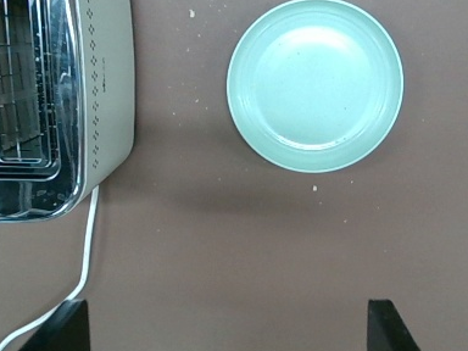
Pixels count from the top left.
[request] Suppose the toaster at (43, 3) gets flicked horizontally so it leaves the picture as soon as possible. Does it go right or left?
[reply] Left
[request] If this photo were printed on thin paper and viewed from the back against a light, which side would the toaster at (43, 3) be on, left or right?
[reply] Right
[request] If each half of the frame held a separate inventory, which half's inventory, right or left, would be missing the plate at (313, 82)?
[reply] Left
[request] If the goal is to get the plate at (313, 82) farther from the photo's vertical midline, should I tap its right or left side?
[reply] Left
